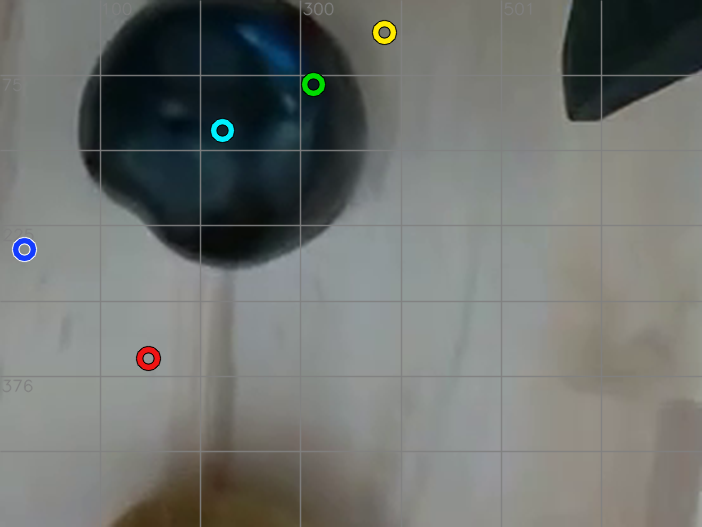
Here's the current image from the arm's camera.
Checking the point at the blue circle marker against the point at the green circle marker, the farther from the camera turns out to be the point at the blue circle marker.
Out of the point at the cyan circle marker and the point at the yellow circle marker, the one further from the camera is the point at the yellow circle marker.
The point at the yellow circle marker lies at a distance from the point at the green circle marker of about 46 mm.
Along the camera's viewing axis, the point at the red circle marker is 205 mm out.
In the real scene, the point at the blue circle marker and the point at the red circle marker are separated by 41 mm, point to point.
